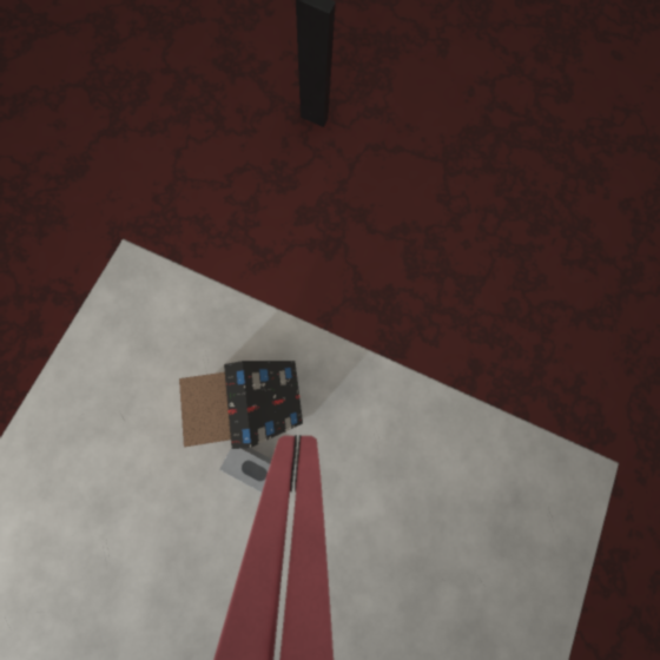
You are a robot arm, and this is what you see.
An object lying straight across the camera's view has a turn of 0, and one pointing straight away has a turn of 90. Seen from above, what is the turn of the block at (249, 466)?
Roughly 27°
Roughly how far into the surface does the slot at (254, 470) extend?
Roughly 19 millimeters
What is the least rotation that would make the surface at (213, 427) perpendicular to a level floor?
Roughly 90°
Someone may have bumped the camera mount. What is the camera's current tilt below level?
Roughly 80°
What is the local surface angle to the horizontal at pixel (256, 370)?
Roughly 66°
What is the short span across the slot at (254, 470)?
Roughly 19 millimeters
